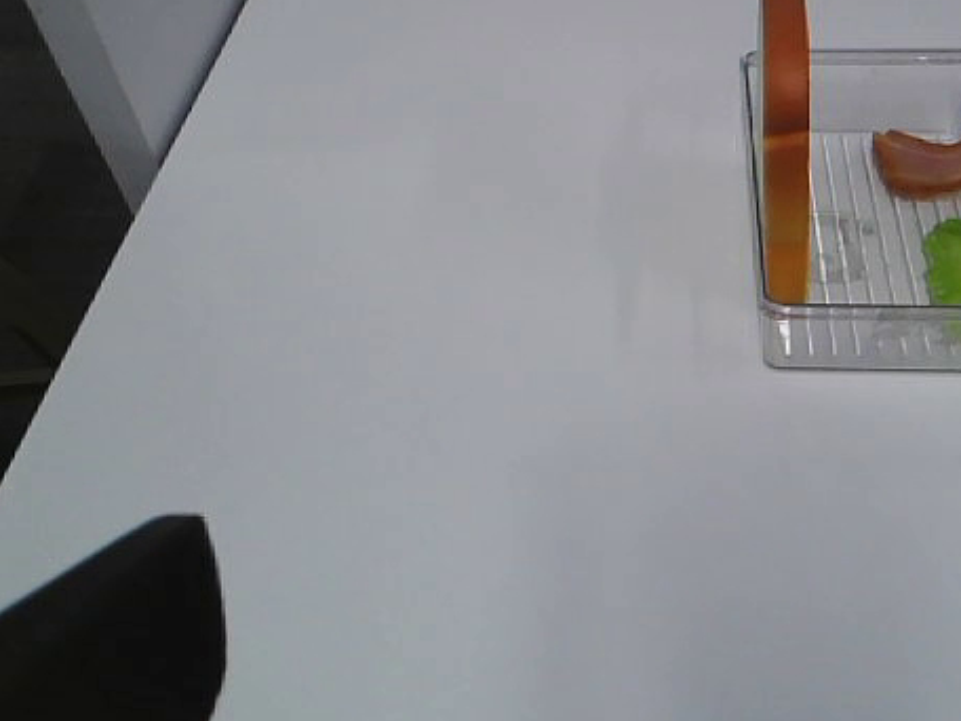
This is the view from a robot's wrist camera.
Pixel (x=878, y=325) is 32 mm above the tabletop.
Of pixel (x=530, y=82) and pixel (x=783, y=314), pixel (x=530, y=82) is lower.
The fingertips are 273 mm off the tabletop.
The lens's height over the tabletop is 384 mm.
